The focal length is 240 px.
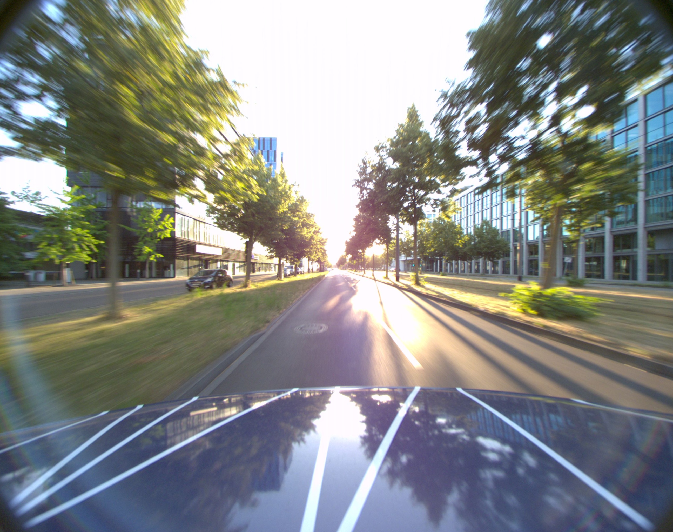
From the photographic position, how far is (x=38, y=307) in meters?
9.82

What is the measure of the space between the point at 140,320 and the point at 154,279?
25.6 m

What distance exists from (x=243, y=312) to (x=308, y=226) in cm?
1778

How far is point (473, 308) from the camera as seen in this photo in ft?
26.2

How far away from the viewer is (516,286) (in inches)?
732

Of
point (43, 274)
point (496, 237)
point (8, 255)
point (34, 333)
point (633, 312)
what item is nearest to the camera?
point (34, 333)

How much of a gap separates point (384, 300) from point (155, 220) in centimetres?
2547

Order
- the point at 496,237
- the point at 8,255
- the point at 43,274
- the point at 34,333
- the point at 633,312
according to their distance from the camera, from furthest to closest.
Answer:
the point at 496,237 → the point at 43,274 → the point at 8,255 → the point at 633,312 → the point at 34,333

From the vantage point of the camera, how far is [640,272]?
31.1 meters

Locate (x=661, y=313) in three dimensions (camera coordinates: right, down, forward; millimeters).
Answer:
(10255, 1406, 7491)

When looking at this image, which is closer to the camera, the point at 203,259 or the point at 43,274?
the point at 43,274

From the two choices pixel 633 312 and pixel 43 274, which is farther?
pixel 43 274

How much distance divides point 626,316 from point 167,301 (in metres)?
17.8

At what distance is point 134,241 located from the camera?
2843cm

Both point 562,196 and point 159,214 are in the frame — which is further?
point 159,214

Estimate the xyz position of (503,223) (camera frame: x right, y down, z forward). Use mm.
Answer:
(40209, -10960, 57266)

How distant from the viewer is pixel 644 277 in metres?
31.1

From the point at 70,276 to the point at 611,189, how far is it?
41692 mm

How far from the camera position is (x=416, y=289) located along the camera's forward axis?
14.5 m

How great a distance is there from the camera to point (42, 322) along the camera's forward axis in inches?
291

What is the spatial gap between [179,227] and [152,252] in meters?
5.47

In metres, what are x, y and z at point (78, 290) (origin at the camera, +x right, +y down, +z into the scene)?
(-17.58, 1.46, 16.04)

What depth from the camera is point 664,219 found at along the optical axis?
29214 millimetres
